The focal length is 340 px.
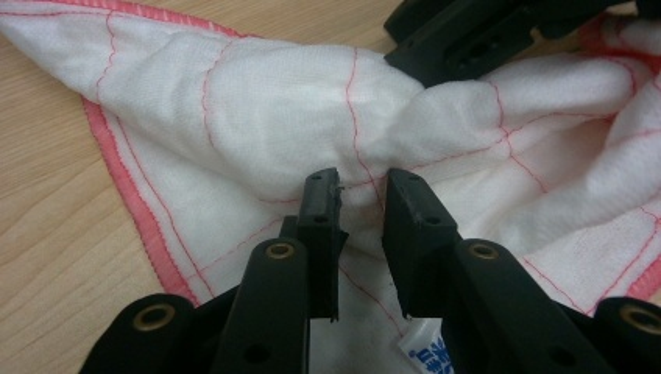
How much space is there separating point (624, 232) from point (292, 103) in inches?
4.88

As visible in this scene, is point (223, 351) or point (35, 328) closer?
point (223, 351)

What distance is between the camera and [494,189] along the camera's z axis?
10.4cm

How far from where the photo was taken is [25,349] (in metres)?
0.103

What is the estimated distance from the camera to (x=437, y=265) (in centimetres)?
7.3

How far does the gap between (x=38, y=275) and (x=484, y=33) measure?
17.1 centimetres

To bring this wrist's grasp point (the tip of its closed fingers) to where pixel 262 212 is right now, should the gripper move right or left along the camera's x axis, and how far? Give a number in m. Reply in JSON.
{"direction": "left", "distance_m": 0.030}

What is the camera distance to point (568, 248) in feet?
0.357

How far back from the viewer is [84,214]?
12.2 cm

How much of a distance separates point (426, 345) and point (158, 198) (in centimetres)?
10.2

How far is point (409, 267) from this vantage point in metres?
0.076

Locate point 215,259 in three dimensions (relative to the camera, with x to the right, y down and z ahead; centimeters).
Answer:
(-3.5, 2.2, 10.2)

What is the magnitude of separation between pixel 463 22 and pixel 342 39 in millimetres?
59

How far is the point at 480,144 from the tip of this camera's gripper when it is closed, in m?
0.050

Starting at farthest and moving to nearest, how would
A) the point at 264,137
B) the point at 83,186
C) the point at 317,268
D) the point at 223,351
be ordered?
1. the point at 83,186
2. the point at 264,137
3. the point at 317,268
4. the point at 223,351

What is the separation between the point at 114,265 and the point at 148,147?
0.152ft

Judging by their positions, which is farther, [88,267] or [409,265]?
[88,267]

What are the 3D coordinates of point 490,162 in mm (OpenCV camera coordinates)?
(51, -8, 108)

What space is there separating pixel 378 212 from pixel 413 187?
0.059 feet

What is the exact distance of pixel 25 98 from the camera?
0.479 ft

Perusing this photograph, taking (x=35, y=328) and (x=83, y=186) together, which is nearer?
(x=35, y=328)

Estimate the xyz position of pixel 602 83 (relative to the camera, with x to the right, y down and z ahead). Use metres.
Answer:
(0.086, -0.033, 0.106)

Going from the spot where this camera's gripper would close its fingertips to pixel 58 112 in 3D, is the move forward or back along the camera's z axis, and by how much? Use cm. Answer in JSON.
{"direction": "forward", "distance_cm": 2.9}

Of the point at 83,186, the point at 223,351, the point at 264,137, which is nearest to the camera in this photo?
the point at 223,351

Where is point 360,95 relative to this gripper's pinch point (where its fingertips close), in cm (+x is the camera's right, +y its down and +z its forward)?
(0.1, -3.8, 0.0)

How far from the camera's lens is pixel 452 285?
0.227 feet

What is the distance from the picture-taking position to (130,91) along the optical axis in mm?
105
